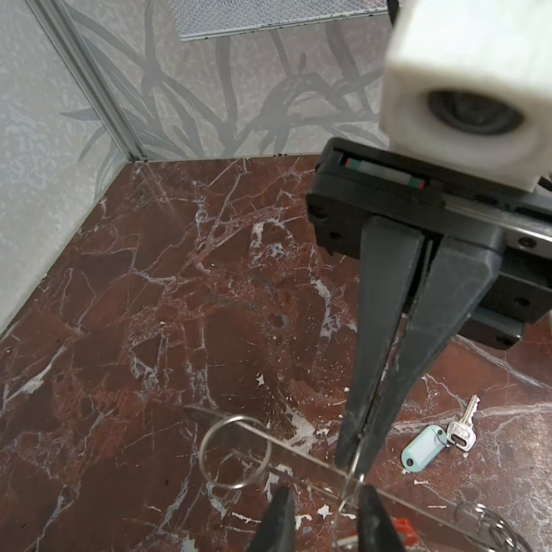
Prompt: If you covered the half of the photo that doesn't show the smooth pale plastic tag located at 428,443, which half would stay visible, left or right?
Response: right

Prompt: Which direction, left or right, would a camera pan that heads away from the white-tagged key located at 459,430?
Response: left

